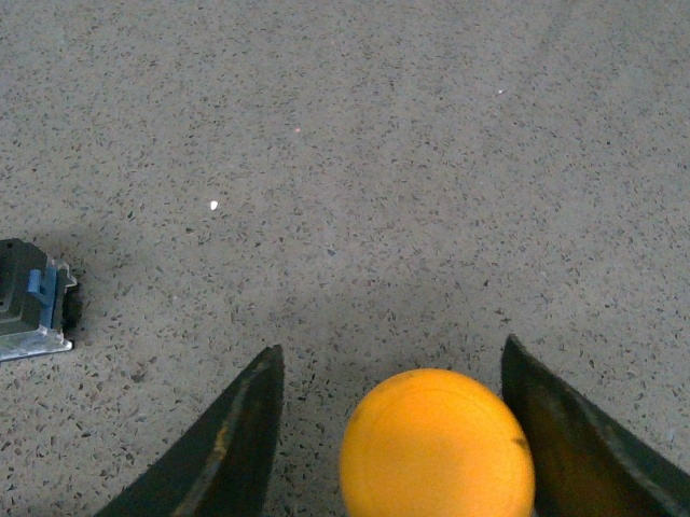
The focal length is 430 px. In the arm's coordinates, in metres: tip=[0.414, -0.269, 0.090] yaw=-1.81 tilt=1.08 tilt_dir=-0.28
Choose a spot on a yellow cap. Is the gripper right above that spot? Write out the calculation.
Yellow cap: at (437, 442)
Going straight down, the gripper lands at: (350, 416)
Offset right in the picture ≈ 0.006 m
Offset up in the picture ≈ -0.022 m
Picture right, in the arm's axes = (cos(yaw), sin(yaw)) = (cos(-1.81), sin(-1.81)) = (-0.237, -0.972)
Picture up, in the arm's axes = (-sin(yaw), cos(yaw)) = (0.972, -0.237)
Move = offset right · picture right + offset up · picture up = 0.006 · (-0.237, -0.972) + (-0.022) · (0.972, -0.237) = (-0.023, -0.001) m
Target = tip + move = (0.414, -0.269) + (-0.023, -0.001) = (0.391, -0.270) m
Distance to move = √((-0.023)² + (-0.001)²) = 0.023 m
Lined up (within 0.02 m)? 0.023 ≥ 0.02, so no
